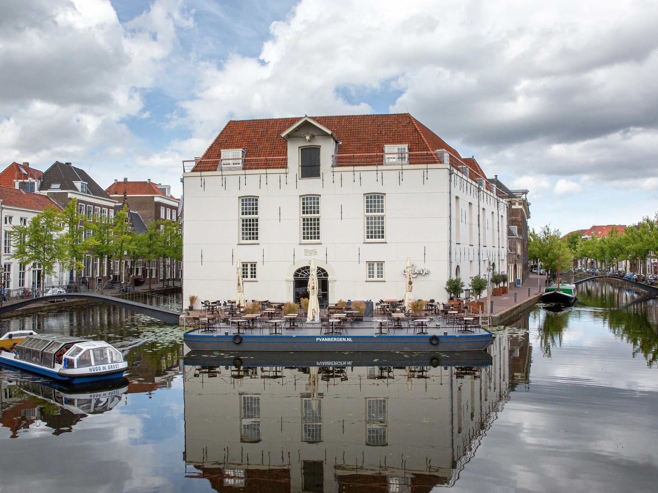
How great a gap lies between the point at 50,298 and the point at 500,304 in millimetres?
30017

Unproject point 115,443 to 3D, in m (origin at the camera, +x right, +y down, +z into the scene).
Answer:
(-4.80, 4.43, 12.26)

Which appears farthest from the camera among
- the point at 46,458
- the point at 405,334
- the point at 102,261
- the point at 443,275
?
the point at 102,261

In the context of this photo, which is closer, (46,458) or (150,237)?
(46,458)

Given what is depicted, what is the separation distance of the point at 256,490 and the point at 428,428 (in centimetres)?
485

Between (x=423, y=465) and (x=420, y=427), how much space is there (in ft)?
7.49

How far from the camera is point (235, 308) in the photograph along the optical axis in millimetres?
28578

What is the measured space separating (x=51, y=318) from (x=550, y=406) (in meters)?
33.8

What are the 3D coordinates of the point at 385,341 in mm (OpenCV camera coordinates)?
(2273, 3859, 21902)

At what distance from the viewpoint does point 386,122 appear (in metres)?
36.6

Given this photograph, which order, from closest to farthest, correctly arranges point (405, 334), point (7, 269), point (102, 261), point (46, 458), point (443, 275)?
point (46, 458)
point (405, 334)
point (443, 275)
point (7, 269)
point (102, 261)

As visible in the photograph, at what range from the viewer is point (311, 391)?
16.5 metres

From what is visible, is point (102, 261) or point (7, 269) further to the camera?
point (102, 261)

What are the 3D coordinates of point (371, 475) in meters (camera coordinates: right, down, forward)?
(0.81, 4.36, 10.30)

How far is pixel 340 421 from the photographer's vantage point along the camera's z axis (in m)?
13.5

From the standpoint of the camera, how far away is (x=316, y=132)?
3304 centimetres

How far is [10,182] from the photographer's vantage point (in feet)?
200

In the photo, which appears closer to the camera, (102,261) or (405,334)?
(405,334)

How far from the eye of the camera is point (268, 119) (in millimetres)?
38322

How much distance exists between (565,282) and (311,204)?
164 ft

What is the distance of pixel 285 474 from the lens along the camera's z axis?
414 inches

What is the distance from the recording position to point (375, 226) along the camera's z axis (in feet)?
109

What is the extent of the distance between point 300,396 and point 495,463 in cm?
653
